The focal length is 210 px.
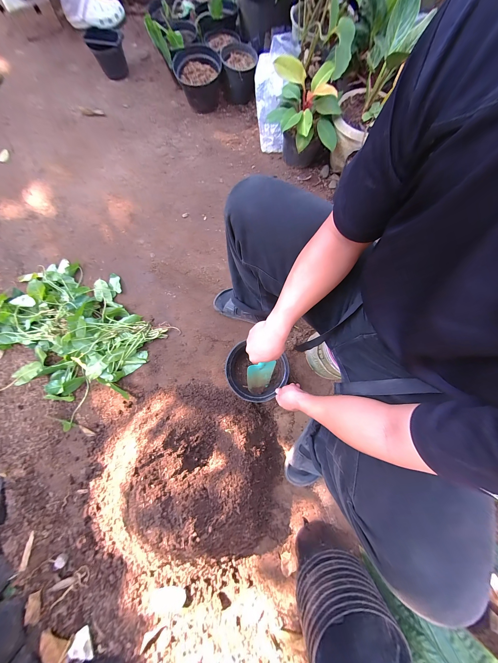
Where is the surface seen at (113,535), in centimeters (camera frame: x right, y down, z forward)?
(-37.3, 56.5, 58.5)

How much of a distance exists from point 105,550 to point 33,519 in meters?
0.228

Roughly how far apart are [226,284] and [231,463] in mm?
566

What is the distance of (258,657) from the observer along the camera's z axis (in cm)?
54.0

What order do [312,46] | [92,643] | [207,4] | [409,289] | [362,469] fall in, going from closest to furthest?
[409,289], [362,469], [92,643], [312,46], [207,4]

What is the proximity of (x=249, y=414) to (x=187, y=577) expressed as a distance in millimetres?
442

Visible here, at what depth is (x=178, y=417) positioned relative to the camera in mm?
586

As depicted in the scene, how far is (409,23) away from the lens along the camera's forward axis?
54.0 cm

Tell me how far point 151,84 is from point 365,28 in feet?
2.757

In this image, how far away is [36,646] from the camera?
0.544m

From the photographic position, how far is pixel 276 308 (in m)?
0.385

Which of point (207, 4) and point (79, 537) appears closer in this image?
point (79, 537)

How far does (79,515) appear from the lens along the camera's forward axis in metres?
0.623

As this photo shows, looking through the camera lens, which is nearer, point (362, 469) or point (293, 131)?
point (362, 469)

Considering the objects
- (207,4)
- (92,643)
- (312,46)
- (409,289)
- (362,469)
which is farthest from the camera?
(207,4)

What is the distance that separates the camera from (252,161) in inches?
32.75

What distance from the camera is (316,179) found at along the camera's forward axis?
0.820m

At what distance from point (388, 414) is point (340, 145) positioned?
2.907ft

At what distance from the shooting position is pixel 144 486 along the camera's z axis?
0.487 m

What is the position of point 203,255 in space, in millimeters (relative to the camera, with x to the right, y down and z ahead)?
(-169, -285, 789)

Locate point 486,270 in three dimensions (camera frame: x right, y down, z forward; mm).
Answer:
(186, -48, 166)

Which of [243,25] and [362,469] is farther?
[243,25]

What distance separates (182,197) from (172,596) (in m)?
1.258
